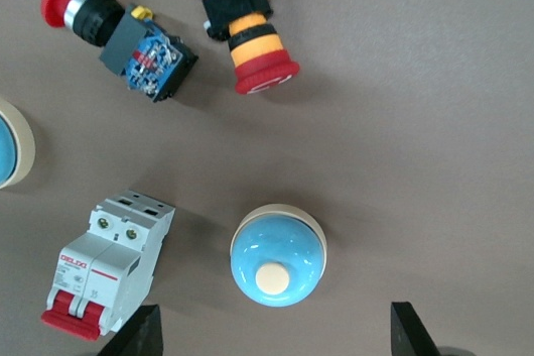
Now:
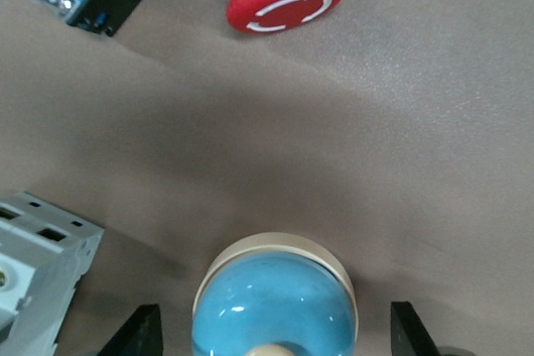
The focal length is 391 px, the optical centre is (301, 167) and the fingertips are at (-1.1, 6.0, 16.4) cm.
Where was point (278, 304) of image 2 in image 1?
[276, 242]
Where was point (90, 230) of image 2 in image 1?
[168, 209]
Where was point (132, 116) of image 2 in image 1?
[186, 141]
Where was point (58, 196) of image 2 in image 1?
[148, 189]
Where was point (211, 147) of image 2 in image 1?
[233, 156]
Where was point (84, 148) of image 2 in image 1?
[160, 161]
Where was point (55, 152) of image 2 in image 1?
[144, 165]
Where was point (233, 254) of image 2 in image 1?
[251, 217]
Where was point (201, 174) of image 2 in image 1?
[229, 172]
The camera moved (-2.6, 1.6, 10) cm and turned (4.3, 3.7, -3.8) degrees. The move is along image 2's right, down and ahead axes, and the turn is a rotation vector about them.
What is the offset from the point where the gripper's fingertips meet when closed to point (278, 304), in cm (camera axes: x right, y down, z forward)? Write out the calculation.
Same point in image 1: (276, 242)
Lens distortion: small
Corrected for the turn = (276, 242) rotated by (-4.3, -3.7, 3.8) degrees = (244, 271)
Parallax in x = 244 - 278 = -34 px
Pixels from centre = 244 - 301 = -57 px
Depth = (focal length * move right - pixels from centre * move ahead) / parallax = (391 * (-2.6) - (-57) * 10) / (-34) = (-1016.6 - (-570)) / (-34) = -446.6 / (-34) = 13.1 cm
Right of the camera = (x - centre x) * depth / focal length = (278 - 301) * 13.1 / 391 = -0.8 cm
Down from the camera = (y - centre y) * depth / focal length = (304 - 167) * 13.1 / 391 = 4.6 cm
Offset = (right, down, depth) - fingertips = (-0.8, 4.6, 13.1) - (-1.1, 6.0, 16.4) = (0.3, -1.4, -3.3) cm
Is that point where the fingertips would close? maybe
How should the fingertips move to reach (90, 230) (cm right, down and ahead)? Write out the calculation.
Same point in image 1: (168, 209)
Lens distortion: small
Corrected for the turn = (168, 209) rotated by (-4.3, -3.7, 3.8) degrees = (134, 230)
Parallax in x = 134 - 90 = 44 px
Pixels from centre = 134 - 301 = -167 px
Depth = (focal length * move right - pixels from centre * move ahead) / parallax = (391 * (-2.6) - (-167) * 10) / 44 = (-1016.6 - (-1670)) / 44 = 653.4 / 44 = 14.8 cm
Right of the camera = (x - centre x) * depth / focal length = (90 - 301) * 14.8 / 391 = -8.0 cm
Down from the camera = (y - centre y) * depth / focal length = (230 - 167) * 14.8 / 391 = 2.4 cm
Offset = (right, down, depth) - fingertips = (-8.0, 2.4, 14.8) - (-1.1, 6.0, 16.4) = (-6.9, -3.6, -1.6) cm
Is that point where the fingertips would close? no
